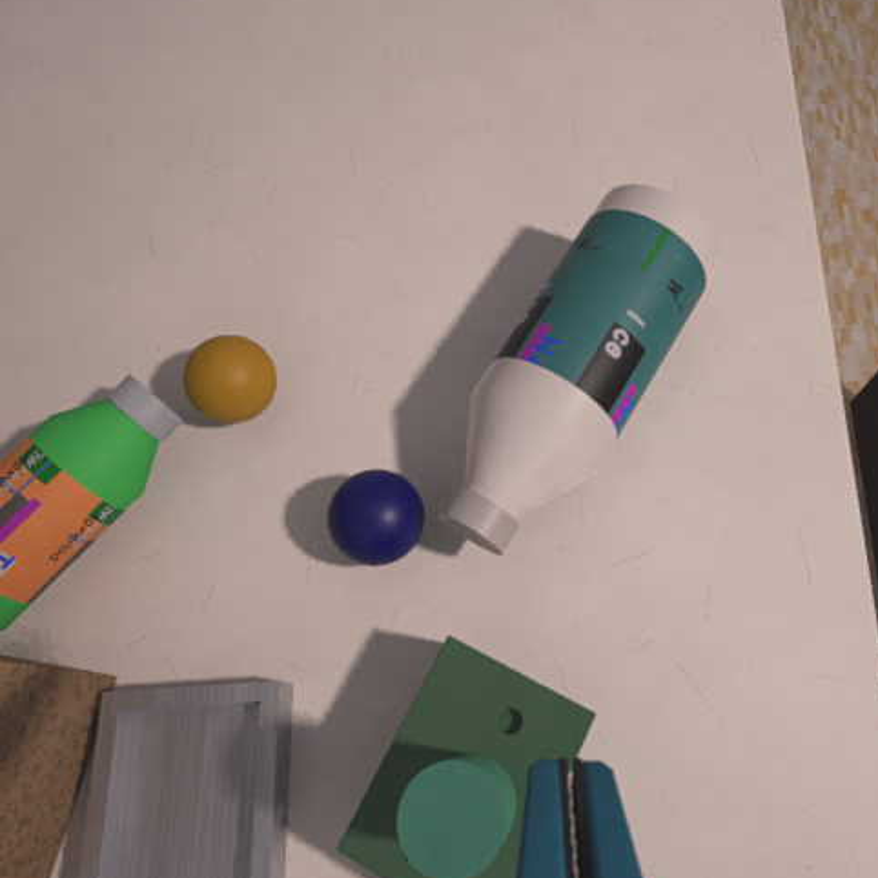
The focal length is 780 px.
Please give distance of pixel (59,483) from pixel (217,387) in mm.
70 mm.
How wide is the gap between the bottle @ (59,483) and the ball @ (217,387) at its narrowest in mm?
7 mm.
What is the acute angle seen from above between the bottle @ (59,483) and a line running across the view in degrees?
48 degrees.
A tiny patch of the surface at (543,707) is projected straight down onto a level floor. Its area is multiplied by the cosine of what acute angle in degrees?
0 degrees.
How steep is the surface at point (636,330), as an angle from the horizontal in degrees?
38 degrees.
